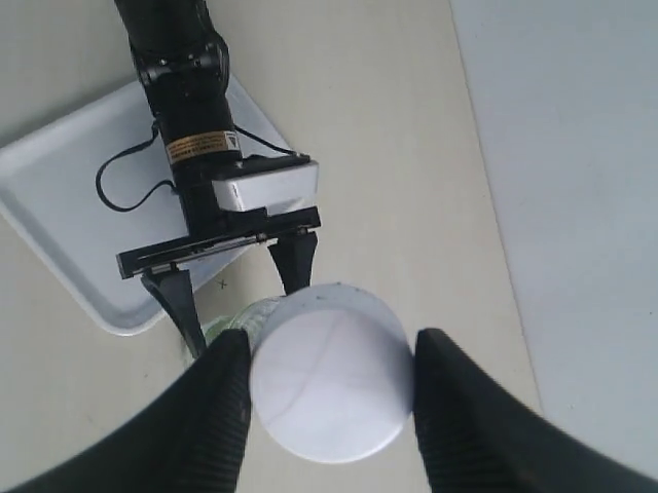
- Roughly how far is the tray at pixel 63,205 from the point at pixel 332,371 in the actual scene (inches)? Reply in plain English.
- About 16.6 in, straight-line.
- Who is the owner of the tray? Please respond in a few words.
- Cannot be determined from the photo.
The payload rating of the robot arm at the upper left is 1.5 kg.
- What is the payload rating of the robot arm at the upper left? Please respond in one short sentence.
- The payload rating of that robot arm is 1.5 kg.
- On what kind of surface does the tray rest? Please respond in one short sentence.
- The tray rests on a plain, light beige surface.
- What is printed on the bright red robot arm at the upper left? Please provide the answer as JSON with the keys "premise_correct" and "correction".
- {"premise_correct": false, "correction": "The robot arm at the upper left is mainly black, not bright red."}
